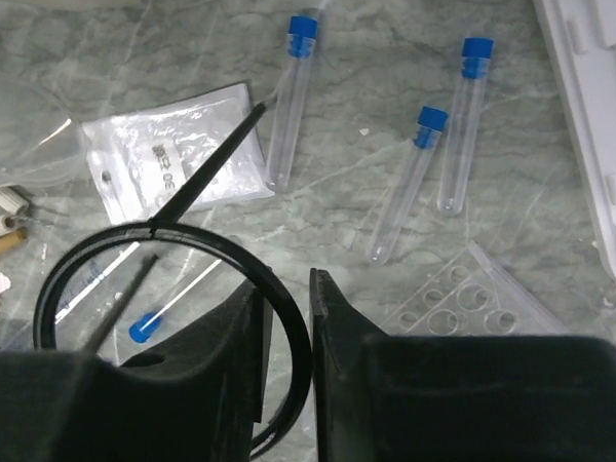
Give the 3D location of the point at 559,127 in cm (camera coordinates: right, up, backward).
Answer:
(12.2, 5.0, -21.5)

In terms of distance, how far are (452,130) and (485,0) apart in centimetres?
6.0

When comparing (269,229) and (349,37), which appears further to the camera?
(269,229)

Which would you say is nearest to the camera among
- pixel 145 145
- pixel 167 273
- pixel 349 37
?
pixel 349 37

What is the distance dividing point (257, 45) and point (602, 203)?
0.18m

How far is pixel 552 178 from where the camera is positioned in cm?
22.2

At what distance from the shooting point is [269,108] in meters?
0.23

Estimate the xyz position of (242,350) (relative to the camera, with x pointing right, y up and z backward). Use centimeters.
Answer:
(-1.4, -2.5, -9.5)

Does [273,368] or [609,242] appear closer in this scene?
[609,242]

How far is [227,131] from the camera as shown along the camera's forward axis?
230 millimetres

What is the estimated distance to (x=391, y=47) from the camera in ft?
0.69

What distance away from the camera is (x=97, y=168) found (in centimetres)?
24.4

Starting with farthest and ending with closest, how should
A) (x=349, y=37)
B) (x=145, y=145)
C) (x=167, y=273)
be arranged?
(x=167, y=273)
(x=145, y=145)
(x=349, y=37)

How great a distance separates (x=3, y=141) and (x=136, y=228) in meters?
0.19

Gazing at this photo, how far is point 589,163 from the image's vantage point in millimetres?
209

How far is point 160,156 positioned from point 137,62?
0.05 meters

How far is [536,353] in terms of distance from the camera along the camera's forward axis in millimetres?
34

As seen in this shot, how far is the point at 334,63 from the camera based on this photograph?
216 mm

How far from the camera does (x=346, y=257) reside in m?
0.25

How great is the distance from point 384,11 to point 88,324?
245 mm

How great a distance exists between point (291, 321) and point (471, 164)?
0.15m

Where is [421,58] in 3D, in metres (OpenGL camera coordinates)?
(0.054, 0.083, -0.211)

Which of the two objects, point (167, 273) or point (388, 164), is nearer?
point (388, 164)
